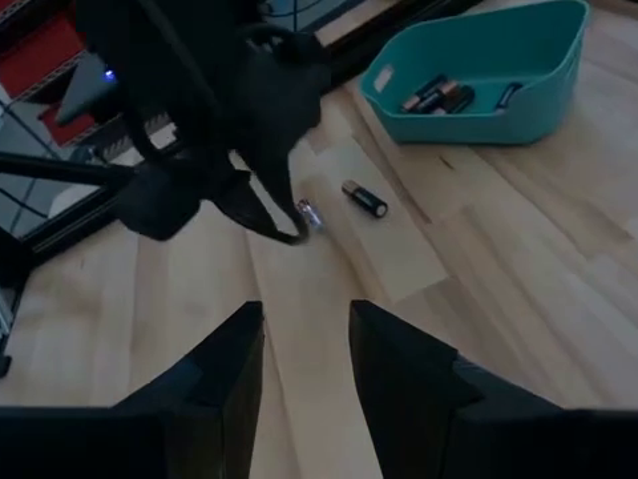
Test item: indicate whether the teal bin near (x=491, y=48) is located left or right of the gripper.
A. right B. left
A
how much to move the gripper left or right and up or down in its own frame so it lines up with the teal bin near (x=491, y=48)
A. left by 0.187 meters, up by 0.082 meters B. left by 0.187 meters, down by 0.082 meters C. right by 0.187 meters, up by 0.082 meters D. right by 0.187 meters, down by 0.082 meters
C
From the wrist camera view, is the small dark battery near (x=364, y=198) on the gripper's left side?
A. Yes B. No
B
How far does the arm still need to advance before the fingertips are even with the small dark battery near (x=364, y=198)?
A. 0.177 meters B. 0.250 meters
B
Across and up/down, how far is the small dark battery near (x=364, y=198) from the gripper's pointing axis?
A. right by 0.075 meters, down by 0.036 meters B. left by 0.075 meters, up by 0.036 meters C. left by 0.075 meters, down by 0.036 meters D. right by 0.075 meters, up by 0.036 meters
A
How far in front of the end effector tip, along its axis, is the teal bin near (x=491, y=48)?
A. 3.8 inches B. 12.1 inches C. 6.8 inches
B
